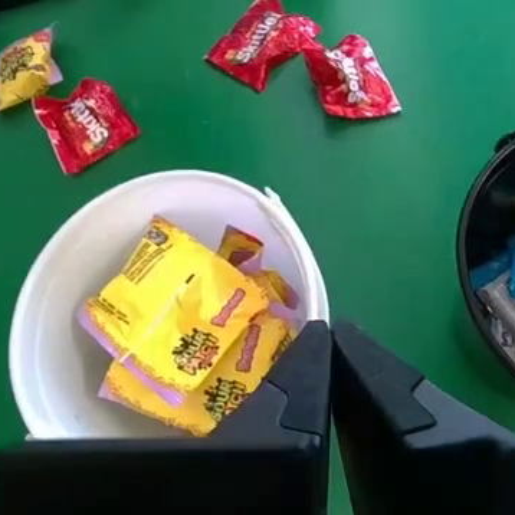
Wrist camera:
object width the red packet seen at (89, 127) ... 66 mm
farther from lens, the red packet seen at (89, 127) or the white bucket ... The red packet
